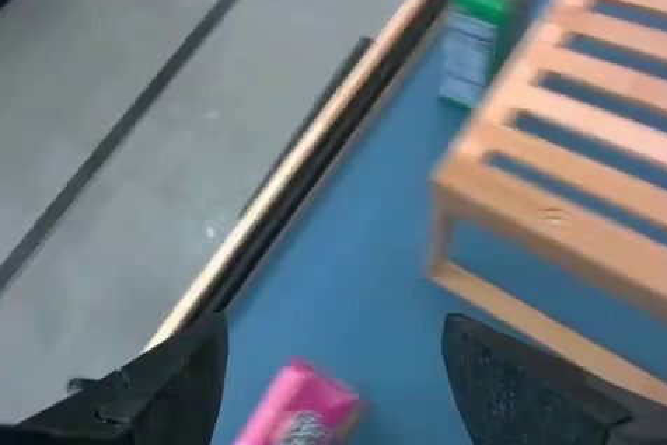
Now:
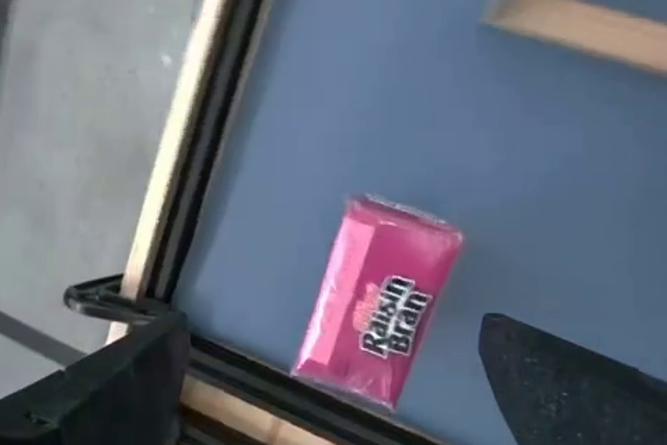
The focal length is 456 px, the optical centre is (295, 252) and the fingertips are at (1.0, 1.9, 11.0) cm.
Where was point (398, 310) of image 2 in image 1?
[303, 434]
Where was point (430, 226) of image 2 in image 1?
[337, 386]
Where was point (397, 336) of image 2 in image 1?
out of view
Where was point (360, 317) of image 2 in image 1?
[278, 433]
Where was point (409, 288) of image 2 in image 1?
[314, 420]
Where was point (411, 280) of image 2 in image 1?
[317, 414]
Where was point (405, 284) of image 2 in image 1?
[312, 416]
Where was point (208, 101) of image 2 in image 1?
[229, 273]
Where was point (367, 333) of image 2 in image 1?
out of view
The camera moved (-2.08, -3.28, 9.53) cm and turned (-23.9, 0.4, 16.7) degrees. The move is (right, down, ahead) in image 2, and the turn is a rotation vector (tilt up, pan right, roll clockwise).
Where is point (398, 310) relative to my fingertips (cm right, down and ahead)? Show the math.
Same point in image 1: (303, 434)
Lens distortion: small
Corrected for the turn = (303, 434) rotated by (23.9, -0.4, -16.7) degrees = (321, 229)
Disparity in y = 229 - 310 = -81 px
Pixels from centre = 229 - 252 = -23 px
Depth = (focal length · move down - pixels from centre · move ahead) / disparity = (456 · (-3.28) - (-23) · 9.53) / (-81) = (-1495.68 - (-219.19)) / (-81) = -1276.49 / (-81) = 15.8 cm
Right of the camera = (x - centre x) · depth / focal length = (398 - 295) · 15.8 / 456 = 3.6 cm
Down from the camera = (y - centre y) · depth / focal length = (310 - 252) · 15.8 / 456 = 2.0 cm
Offset = (right, down, depth) - fingertips = (3.6, 2.0, 15.8) - (1.0, 1.9, 11.0) = (2.6, 0.1, 4.8) cm
Would the fingertips close on that exact spot? no
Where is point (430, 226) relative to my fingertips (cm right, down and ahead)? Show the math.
Same point in image 1: (337, 386)
Lens distortion: small
Corrected for the turn = (337, 386) rotated by (23.9, -0.4, -16.7) degrees = (341, 178)
Disparity in x = 341 - 430 = -89 px
Pixels from centre = 341 - 295 = 46 px
Depth = (focal length · move right - pixels from centre · move ahead) / disparity = (456 · (-2.08) - 46 · 9.53) / (-89) = (-948.48 - 438.38) / (-89) = -1386.86 / (-89) = 15.6 cm
Right of the camera = (x - centre x) · depth / focal length = (430 - 295) · 15.6 / 456 = 4.6 cm
Down from the camera = (y - centre y) · depth / focal length = (226 - 252) · 15.6 / 456 = -0.9 cm
Offset = (right, down, depth) - fingertips = (4.6, -0.9, 15.6) - (1.0, 1.9, 11.0) = (3.6, -2.8, 4.6) cm
Would the fingertips close on that exact spot? no
